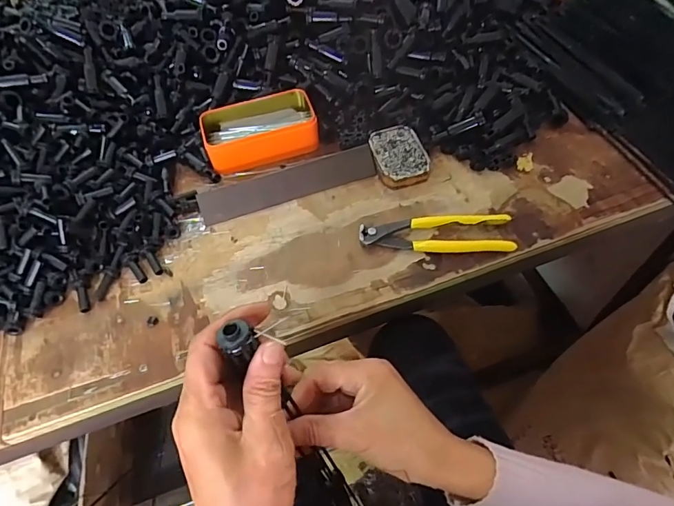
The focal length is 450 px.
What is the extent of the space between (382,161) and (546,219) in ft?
0.65

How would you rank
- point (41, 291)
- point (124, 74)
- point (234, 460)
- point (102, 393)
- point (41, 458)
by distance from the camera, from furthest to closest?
point (41, 458) > point (124, 74) > point (41, 291) > point (102, 393) > point (234, 460)

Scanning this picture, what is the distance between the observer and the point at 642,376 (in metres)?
0.58

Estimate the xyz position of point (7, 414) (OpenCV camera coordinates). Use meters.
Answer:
(-0.308, 0.151, 0.420)

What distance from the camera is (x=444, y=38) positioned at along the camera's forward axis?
656mm

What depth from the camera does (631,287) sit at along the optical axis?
0.80m

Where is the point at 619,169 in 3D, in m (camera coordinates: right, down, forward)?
(0.331, -0.097, 0.524)

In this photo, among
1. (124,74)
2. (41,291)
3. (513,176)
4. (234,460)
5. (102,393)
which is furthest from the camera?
(124,74)

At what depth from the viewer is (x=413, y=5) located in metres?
0.65

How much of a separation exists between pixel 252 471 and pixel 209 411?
0.125ft

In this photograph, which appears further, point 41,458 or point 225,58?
point 41,458

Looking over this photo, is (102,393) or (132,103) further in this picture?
(132,103)

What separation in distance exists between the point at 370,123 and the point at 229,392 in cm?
42.6

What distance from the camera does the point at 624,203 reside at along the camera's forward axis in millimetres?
500

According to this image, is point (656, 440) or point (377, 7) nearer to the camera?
point (656, 440)

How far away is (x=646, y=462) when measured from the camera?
22.07 inches

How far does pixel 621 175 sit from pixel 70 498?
1.08 meters

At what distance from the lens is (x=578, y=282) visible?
36.14 inches

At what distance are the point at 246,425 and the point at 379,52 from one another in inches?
20.89

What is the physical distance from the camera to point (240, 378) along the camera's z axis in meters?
0.26

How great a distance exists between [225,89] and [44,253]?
303 millimetres

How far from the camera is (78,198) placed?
1.658 feet

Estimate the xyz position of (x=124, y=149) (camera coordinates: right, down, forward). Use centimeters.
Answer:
(-26.6, -12.9, 56.0)
